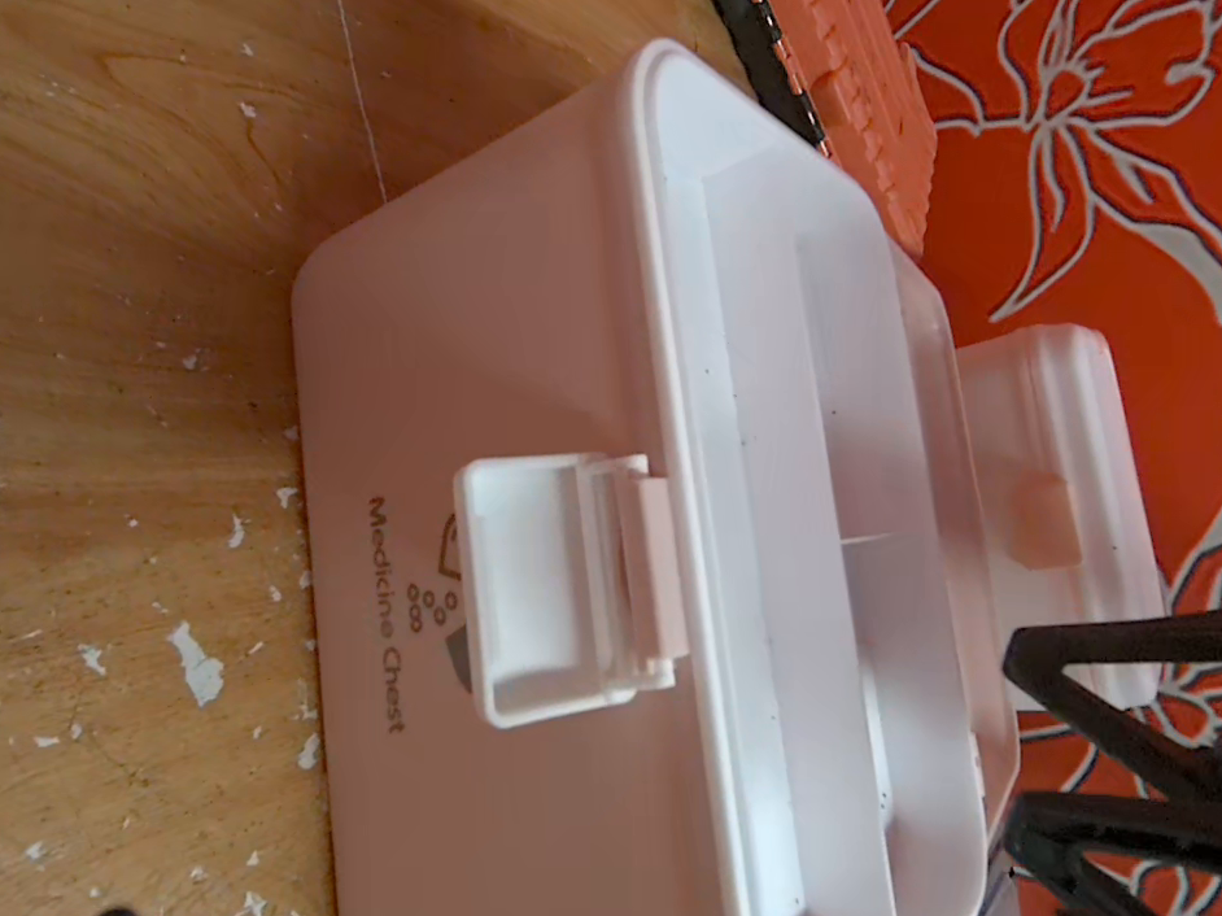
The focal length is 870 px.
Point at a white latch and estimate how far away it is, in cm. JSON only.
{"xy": [568, 523], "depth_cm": 16.7}
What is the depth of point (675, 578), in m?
0.164
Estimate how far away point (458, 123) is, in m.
0.328
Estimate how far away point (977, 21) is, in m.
0.758
